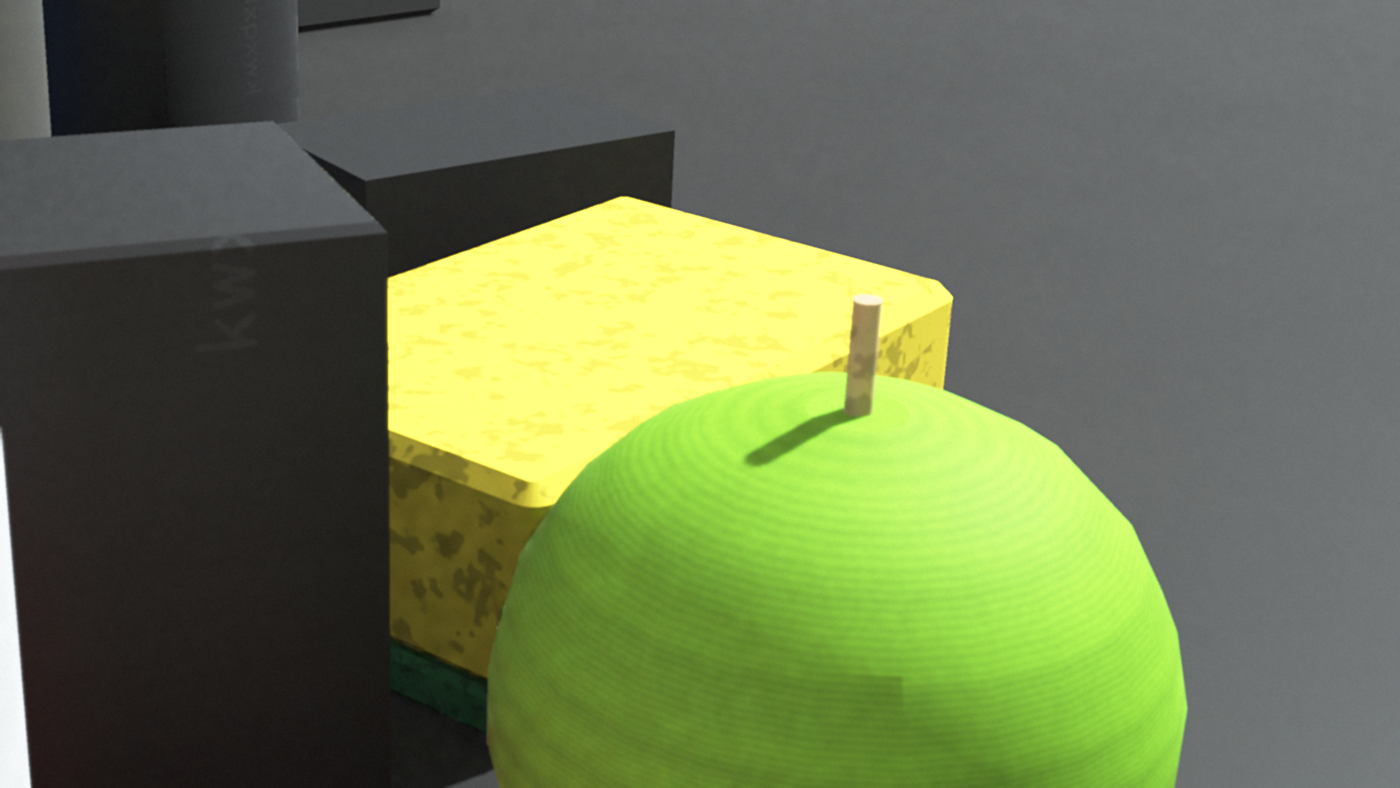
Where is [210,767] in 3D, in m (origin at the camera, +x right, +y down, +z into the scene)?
(-0.043, 0.033, 0.186)

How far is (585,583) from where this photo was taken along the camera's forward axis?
173 millimetres

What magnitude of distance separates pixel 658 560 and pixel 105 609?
47 mm

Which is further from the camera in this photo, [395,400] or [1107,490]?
[1107,490]

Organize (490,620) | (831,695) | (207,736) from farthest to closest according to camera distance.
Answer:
(490,620), (207,736), (831,695)

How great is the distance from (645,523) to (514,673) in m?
0.02

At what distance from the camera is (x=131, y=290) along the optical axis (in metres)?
0.17

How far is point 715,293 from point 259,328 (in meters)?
0.11

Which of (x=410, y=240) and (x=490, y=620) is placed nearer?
(x=490, y=620)

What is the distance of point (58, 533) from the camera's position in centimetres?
17.2

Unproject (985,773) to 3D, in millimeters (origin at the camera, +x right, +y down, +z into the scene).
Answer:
(22, 29, 162)

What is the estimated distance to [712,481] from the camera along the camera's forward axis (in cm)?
17.3

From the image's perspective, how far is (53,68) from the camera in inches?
15.15

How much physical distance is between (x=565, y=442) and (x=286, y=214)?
6.4 centimetres

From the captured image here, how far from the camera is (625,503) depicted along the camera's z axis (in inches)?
6.91

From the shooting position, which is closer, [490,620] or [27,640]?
[27,640]

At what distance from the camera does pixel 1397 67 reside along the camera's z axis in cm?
56.7

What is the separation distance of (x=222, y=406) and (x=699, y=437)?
0.04 m

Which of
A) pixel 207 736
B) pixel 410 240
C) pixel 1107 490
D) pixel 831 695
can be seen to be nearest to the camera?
pixel 831 695

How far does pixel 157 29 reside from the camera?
38.7 cm

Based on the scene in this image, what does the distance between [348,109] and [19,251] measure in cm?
31.6

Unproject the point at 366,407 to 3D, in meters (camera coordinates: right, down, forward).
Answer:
(-0.028, 0.001, 0.180)

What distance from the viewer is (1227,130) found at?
49.7 centimetres
